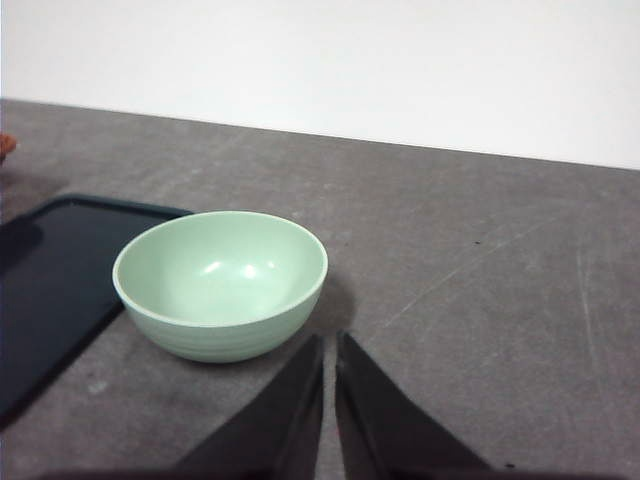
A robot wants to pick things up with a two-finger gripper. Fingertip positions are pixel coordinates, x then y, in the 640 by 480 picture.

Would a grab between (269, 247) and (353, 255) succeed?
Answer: No

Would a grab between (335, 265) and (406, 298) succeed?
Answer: No

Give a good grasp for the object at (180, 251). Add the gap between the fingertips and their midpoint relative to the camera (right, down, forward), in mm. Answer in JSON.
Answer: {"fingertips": [[278, 302], [356, 301]], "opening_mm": 55, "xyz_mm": [-8, 44, 316]}

